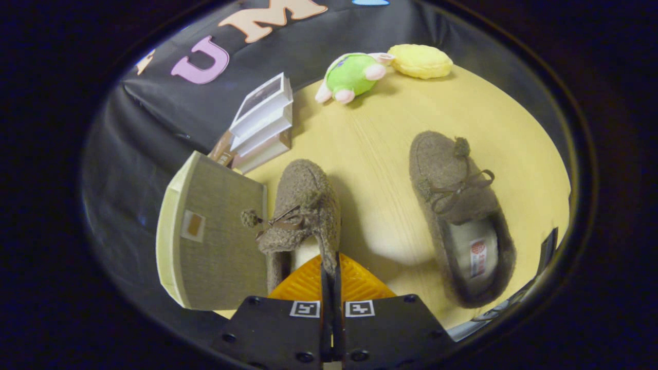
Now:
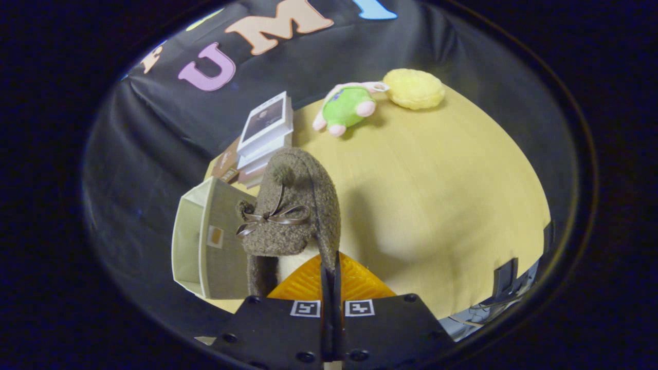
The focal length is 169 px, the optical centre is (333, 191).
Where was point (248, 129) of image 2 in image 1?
[243, 109]
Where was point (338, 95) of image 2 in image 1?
[343, 62]
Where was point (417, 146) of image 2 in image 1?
[438, 110]
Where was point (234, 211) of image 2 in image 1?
[220, 194]
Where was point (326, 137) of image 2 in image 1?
[332, 110]
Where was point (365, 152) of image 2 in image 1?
[380, 119]
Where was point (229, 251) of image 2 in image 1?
[213, 246]
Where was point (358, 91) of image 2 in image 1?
[364, 57]
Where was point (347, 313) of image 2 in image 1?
on the gripper
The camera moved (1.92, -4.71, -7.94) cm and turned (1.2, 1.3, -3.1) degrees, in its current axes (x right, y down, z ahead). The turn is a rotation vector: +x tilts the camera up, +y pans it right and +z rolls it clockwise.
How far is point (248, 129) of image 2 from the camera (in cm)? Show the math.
Match in image 1: (243, 109)
Lens distortion: too large to triangulate
Estimated depth ≈ 45.2 cm
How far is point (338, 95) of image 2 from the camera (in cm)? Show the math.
Match in image 1: (343, 62)
Lens distortion: too large to triangulate
Estimated depth ≈ 34.5 cm
